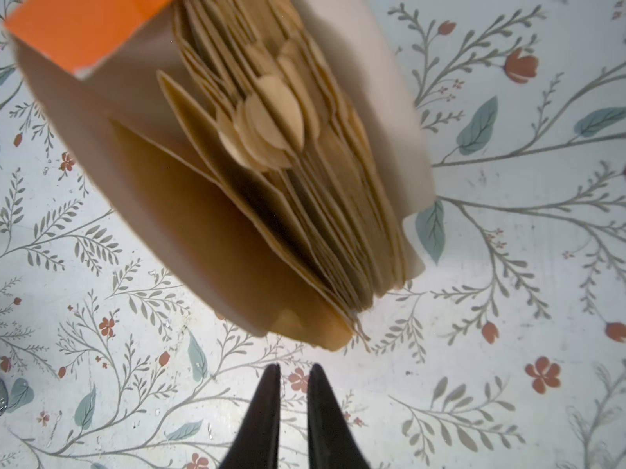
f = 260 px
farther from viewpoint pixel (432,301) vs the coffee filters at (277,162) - pixel (432,301)
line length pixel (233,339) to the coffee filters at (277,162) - 13.7 cm
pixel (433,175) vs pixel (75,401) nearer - pixel (433,175)
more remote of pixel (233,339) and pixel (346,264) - pixel (233,339)
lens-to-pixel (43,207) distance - 17.9 cm
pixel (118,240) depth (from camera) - 17.3 cm
